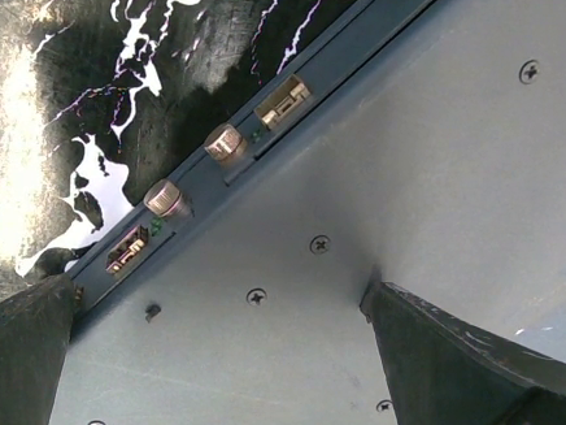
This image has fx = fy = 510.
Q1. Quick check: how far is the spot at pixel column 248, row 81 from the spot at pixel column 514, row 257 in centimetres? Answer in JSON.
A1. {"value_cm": 10}

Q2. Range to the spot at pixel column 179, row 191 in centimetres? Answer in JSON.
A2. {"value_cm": 14}

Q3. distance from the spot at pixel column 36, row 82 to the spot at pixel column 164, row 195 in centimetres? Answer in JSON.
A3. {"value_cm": 5}

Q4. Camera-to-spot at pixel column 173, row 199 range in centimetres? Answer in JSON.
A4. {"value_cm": 14}

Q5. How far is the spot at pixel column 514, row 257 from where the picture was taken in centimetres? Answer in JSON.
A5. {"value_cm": 16}

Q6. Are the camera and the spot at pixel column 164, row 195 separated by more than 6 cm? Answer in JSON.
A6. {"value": true}

